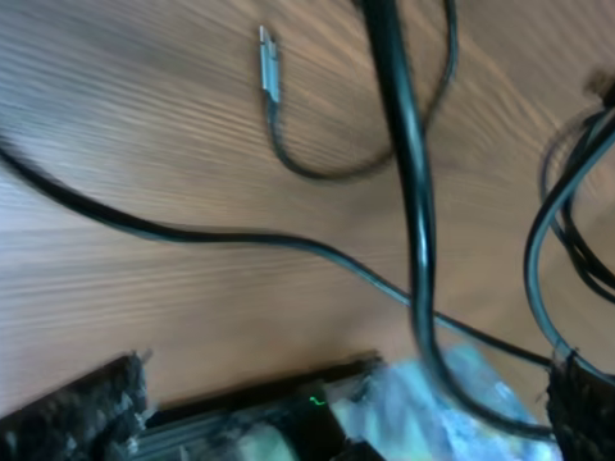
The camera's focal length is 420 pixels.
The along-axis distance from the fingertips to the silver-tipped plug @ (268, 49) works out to 133 mm.
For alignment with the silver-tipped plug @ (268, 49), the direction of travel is left.
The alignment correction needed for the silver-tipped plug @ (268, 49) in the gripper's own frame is 37 mm to the left and 64 mm up.
